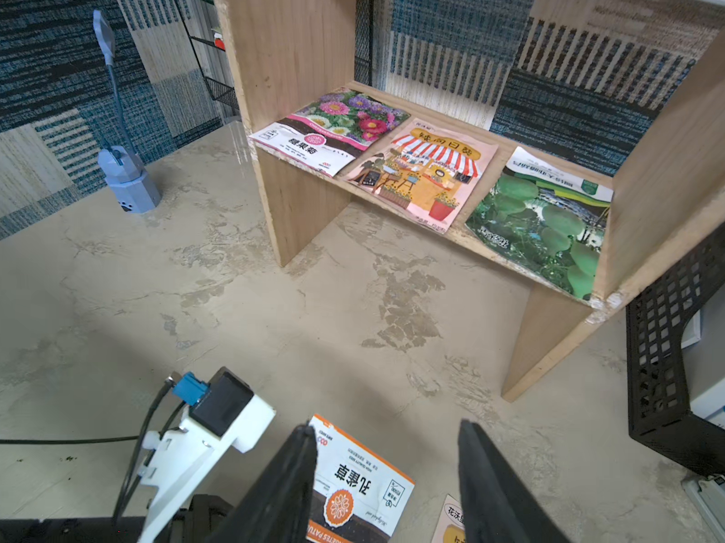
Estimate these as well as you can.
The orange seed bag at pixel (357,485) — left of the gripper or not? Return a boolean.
True
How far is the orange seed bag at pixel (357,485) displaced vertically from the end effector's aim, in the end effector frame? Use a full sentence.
In the gripper's frame, the orange seed bag at pixel (357,485) sits relative to its pointing line, up or down, at 17.2 cm down.
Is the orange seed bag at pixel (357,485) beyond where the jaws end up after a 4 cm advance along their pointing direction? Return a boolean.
True
